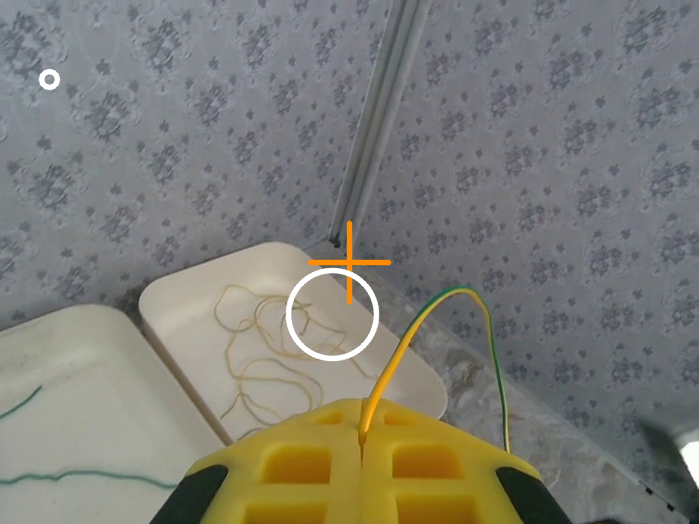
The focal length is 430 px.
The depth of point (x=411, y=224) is seventy-nine centimetres.
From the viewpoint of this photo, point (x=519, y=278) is sixty-eight centimetres away.
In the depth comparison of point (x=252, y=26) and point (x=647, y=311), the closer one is point (x=252, y=26).
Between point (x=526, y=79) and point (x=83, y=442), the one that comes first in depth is point (x=83, y=442).
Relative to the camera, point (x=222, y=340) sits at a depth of sixty centimetres.
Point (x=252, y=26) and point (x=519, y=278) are fifty-two centimetres apart.
